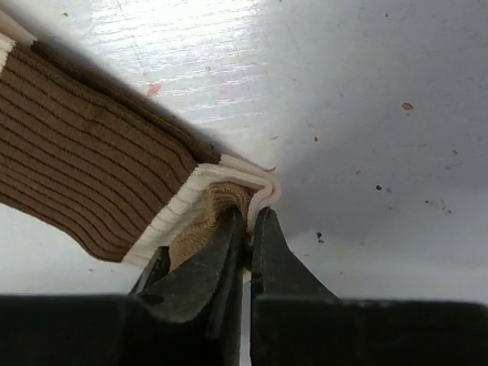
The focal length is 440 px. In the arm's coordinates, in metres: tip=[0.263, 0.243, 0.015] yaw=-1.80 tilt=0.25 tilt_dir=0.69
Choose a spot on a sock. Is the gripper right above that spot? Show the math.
Sock: at (12, 125)
Going straight down, the gripper lands at: (256, 204)
Offset right in the image ≈ -0.076 m
Offset up in the image ≈ 0.032 m
Image right, in the arm's axes = (cos(yaw), sin(yaw)) = (cos(-1.80), sin(-1.80)) = (-0.227, -0.974)
Image up, in the arm's axes = (-sin(yaw), cos(yaw)) = (0.974, -0.227)
Move = offset right · image right + offset up · image up = -0.076 · (-0.227, -0.974) + 0.032 · (0.974, -0.227) = (0.048, 0.067) m
Goal = tip + move = (0.263, 0.243) + (0.048, 0.067) = (0.311, 0.310) m
Distance to move = √(0.048² + 0.067²) = 0.082 m
Lined up (within 0.02 m)? 0.082 ≥ 0.02, so no
